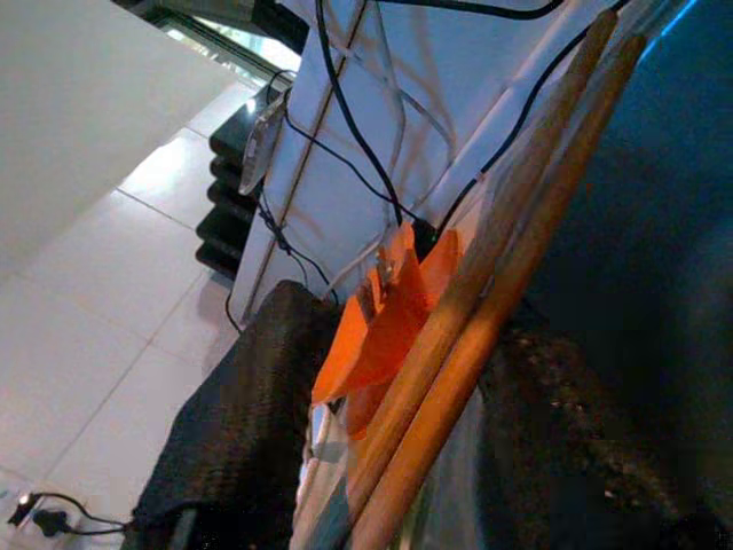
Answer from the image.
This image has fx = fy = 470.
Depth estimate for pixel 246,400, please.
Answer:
2.5 inches
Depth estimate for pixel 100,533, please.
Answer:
29.2 inches
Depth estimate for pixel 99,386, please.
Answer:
32.7 inches
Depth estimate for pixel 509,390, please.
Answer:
2.9 inches
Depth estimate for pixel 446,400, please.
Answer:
3.1 inches
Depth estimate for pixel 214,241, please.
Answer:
33.4 inches
